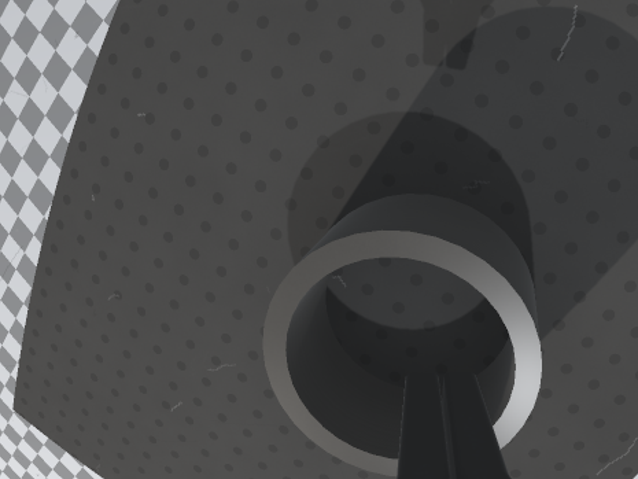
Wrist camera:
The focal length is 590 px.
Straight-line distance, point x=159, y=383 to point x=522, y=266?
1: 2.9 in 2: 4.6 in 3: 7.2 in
3: 7.2 in
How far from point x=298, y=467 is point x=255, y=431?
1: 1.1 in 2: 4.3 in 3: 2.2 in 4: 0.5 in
1: 1.1 in
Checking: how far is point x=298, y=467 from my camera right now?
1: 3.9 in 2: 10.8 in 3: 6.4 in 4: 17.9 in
2: 10.8 in
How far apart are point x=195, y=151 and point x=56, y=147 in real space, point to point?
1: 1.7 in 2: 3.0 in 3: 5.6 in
2: 3.0 in
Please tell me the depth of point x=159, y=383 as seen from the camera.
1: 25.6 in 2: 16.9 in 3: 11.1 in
3: 11.1 in
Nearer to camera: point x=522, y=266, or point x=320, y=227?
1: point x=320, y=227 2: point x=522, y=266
2: point x=522, y=266
